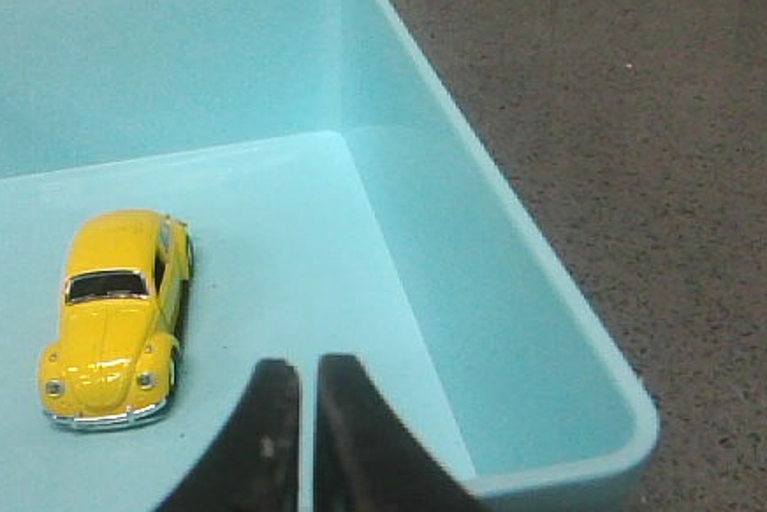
> What would you say the width of the yellow beetle is? (Unit: cm) Reply in plain English.
The true width of the yellow beetle is 4.3cm.
